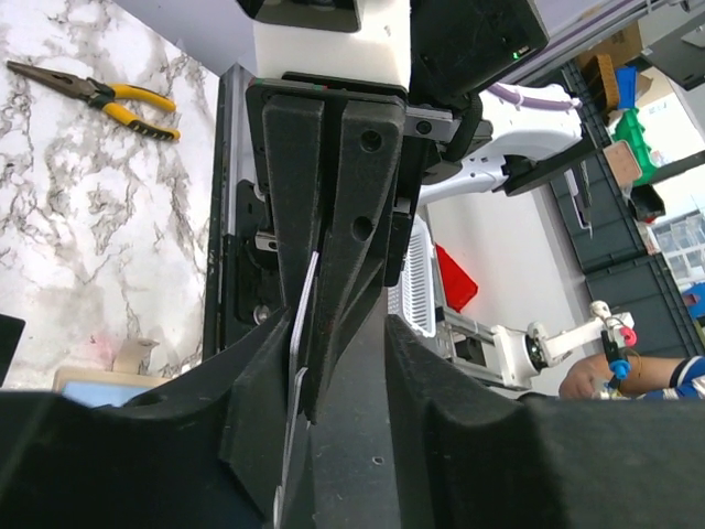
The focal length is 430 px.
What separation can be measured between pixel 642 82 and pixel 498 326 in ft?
7.07

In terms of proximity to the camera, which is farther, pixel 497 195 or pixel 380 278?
pixel 497 195

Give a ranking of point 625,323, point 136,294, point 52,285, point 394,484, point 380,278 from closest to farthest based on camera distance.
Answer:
point 380,278 → point 52,285 → point 136,294 → point 394,484 → point 625,323

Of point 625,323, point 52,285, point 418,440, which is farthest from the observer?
point 625,323

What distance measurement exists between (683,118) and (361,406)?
260.1 cm

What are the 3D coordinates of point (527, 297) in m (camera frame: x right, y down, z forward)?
(0.946, 0.150, 2.372)

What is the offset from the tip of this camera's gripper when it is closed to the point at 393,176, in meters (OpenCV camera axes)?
(0.022, -0.055, 0.022)

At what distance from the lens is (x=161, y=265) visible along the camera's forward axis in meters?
0.44

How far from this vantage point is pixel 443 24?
20.3 cm

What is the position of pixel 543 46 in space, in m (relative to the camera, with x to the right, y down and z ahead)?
(0.090, -0.107, 0.204)

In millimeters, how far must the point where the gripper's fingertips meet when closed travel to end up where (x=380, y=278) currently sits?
72

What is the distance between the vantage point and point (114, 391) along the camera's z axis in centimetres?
35.5

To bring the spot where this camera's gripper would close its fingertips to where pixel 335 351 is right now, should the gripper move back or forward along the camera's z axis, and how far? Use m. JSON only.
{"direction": "forward", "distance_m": 0.040}

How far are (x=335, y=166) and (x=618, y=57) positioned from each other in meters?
2.85

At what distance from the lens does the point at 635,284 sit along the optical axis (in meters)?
2.01

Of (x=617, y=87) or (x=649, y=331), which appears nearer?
(x=649, y=331)

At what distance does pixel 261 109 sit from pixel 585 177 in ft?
1.91

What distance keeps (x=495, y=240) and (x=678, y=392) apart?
5.500ft

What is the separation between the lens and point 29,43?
1.348ft

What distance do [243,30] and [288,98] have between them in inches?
21.39

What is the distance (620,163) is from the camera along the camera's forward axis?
221.1 cm

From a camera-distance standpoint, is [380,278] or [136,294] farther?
[136,294]

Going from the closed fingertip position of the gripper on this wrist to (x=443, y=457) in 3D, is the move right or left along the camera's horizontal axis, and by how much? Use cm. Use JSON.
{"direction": "right", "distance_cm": 1.7}

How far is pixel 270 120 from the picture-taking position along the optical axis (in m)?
0.15

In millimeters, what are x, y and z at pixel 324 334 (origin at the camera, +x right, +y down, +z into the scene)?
(-12, 25, 170)

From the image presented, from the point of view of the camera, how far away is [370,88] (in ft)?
0.53

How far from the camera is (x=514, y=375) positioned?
105.5cm
